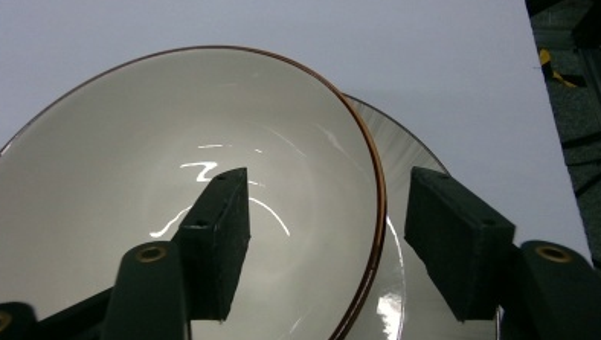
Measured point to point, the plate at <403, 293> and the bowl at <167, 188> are 11 cm apart.
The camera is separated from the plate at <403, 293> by 13 cm.
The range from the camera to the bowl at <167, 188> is 14 cm.
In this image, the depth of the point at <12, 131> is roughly 20 cm.
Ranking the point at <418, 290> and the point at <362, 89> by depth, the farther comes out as the point at <362, 89>.
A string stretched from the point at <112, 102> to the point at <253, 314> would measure 9 cm.
